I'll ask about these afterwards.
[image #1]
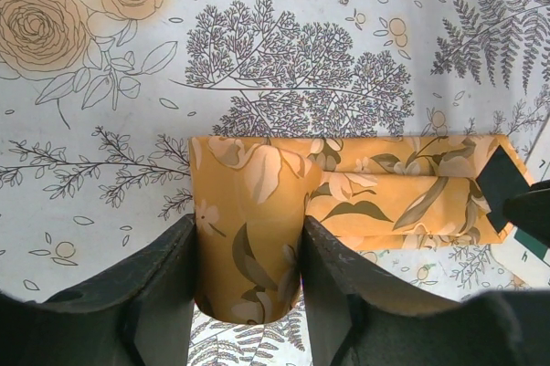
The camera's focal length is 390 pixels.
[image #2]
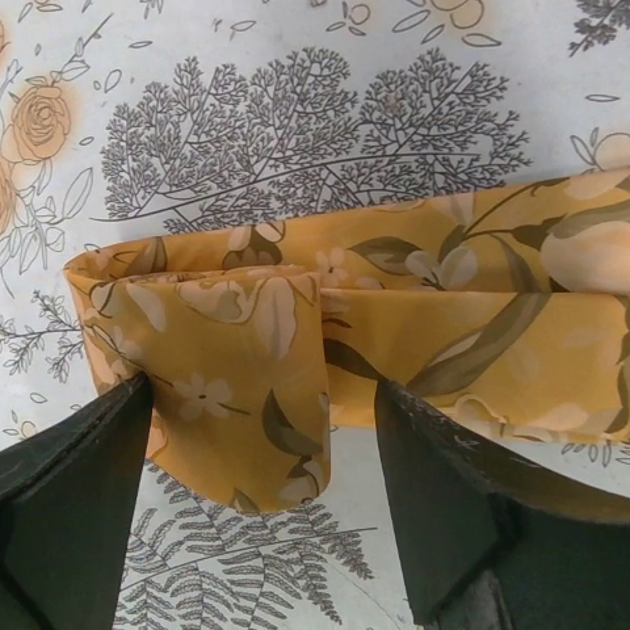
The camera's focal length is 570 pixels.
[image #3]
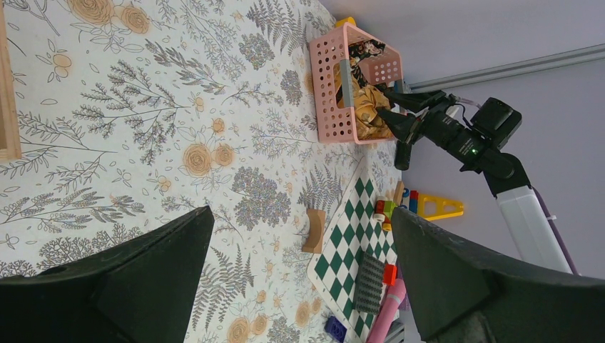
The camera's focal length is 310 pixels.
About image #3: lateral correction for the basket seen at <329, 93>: right
